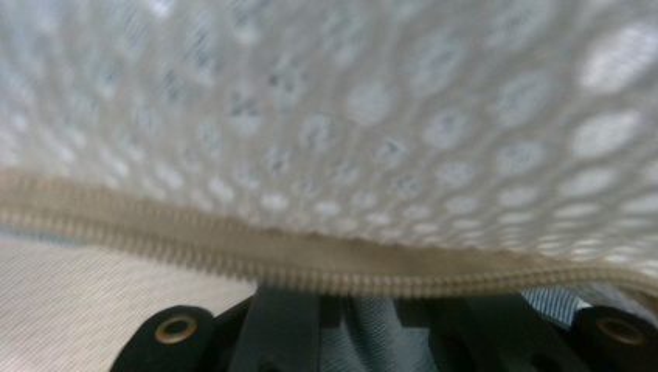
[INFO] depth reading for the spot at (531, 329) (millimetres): 58
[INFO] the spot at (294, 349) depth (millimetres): 52
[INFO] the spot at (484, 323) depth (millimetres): 60
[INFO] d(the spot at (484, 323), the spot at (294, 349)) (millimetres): 34
